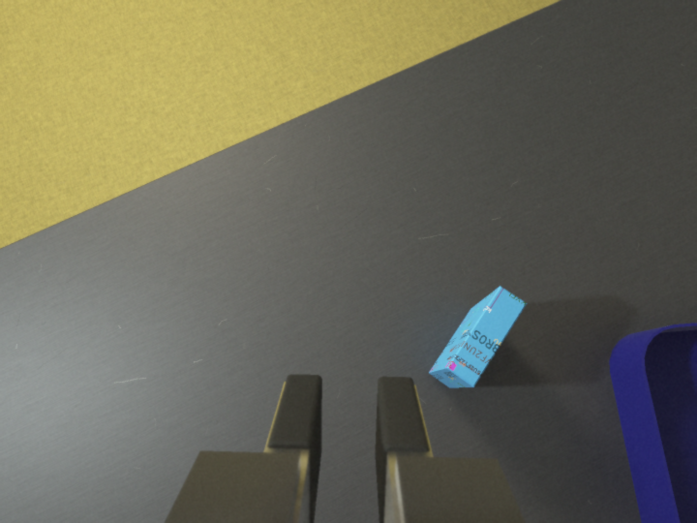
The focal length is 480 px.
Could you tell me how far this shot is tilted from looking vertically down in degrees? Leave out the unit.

15

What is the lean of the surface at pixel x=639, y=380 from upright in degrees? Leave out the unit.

1

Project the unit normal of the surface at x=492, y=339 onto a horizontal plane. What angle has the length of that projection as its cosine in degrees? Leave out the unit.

90

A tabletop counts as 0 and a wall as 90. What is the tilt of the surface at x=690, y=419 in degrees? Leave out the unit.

0

